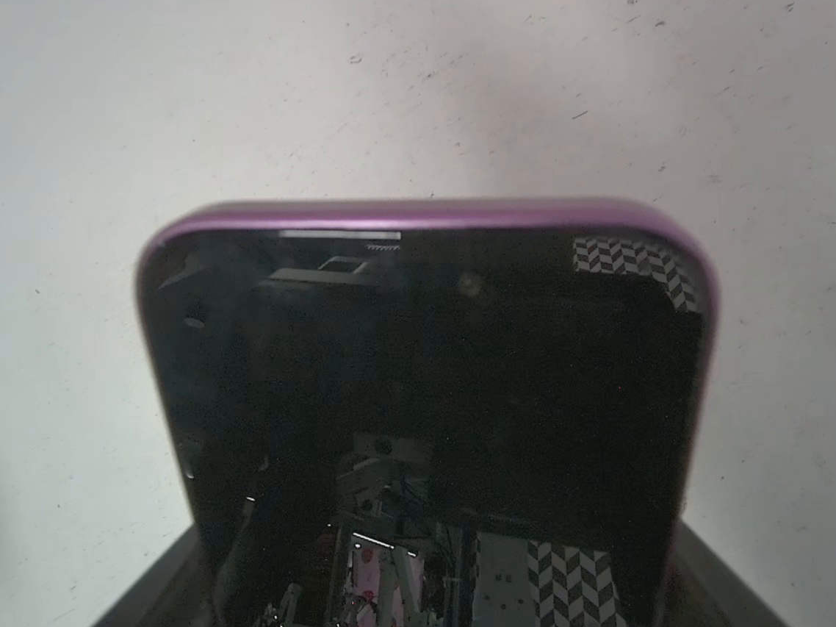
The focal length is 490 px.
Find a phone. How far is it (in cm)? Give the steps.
Position in the image: (430, 373)
Edge pixels: (171, 437), (693, 437)
Size in pixels = 693 − 171 = 522 px
Physical size ≈ 7.2 cm
Distance = focal length × physical size / size in pixels = 490 × 7.2 / 522 = 6.8 cm
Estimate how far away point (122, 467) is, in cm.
19.9
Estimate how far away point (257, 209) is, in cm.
6.1
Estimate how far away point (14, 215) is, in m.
0.22
